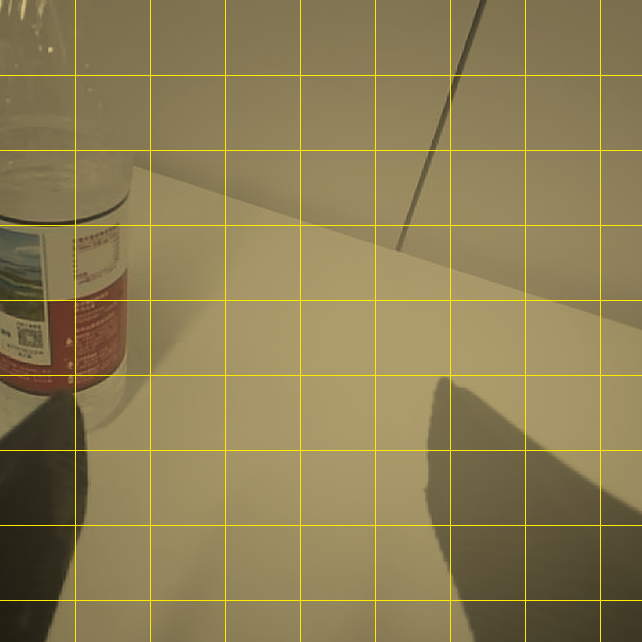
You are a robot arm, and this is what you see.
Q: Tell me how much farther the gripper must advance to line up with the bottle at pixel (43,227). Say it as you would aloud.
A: Thirteen centimetres.
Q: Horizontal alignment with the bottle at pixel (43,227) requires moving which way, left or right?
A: Left.
